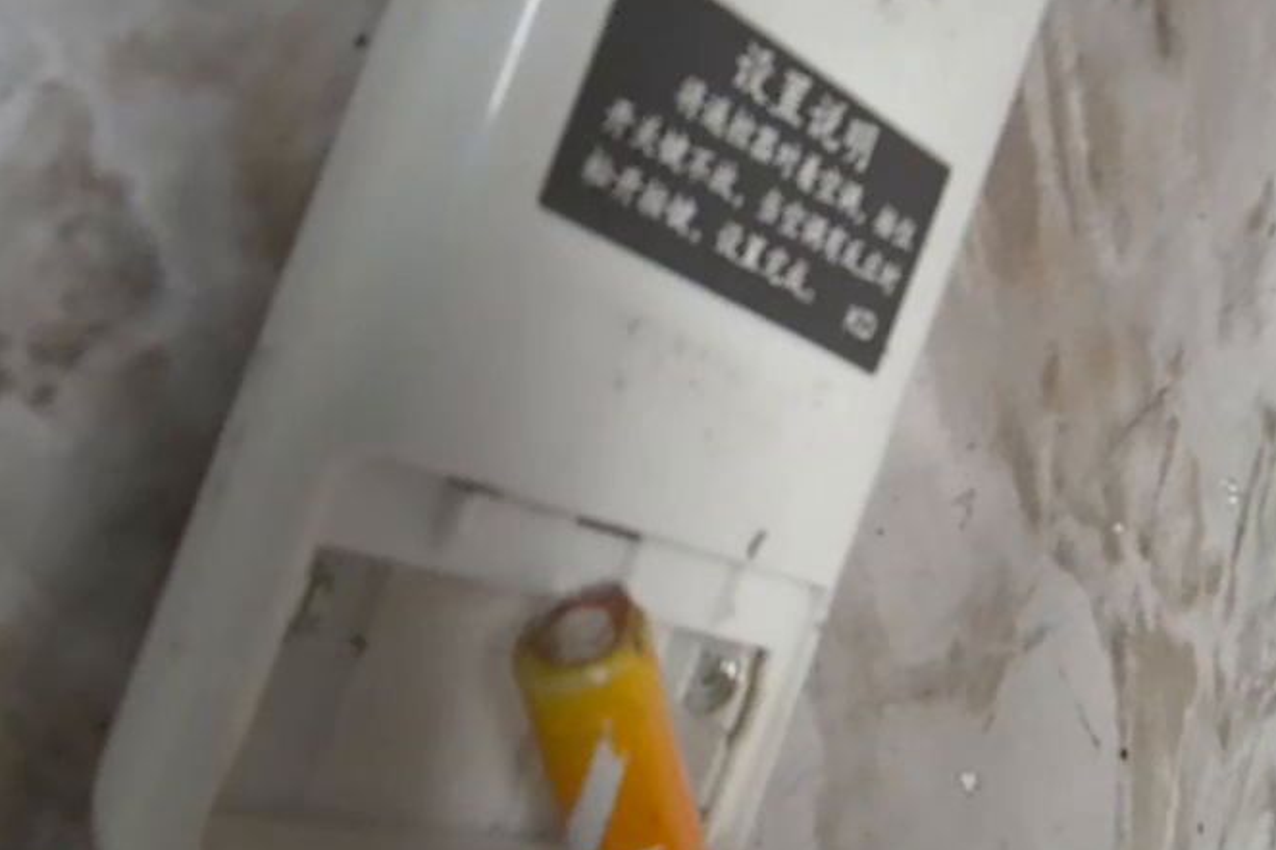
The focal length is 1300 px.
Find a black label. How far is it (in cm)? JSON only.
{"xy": [726, 164], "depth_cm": 9.1}
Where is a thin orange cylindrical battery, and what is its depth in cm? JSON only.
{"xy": [586, 660], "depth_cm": 9.1}
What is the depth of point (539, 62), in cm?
8.1
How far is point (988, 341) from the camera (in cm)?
14.4
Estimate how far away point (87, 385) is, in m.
0.087
